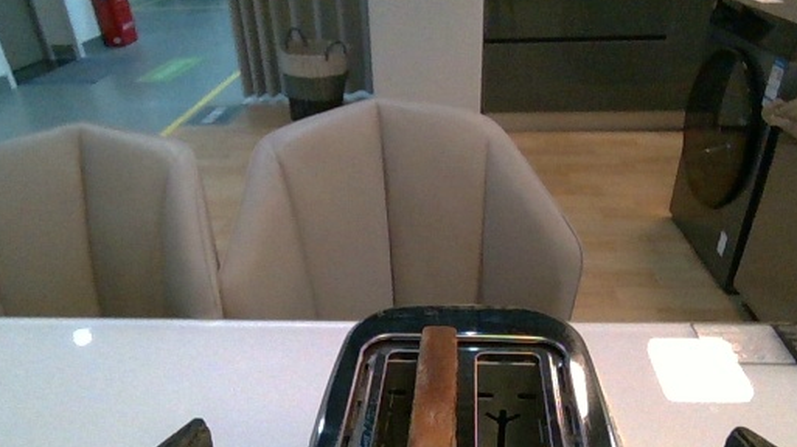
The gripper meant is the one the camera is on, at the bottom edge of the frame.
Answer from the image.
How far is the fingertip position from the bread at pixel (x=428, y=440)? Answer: 176 millimeters
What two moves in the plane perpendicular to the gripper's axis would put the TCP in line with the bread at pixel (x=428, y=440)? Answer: left 2 millimeters, down 118 millimeters
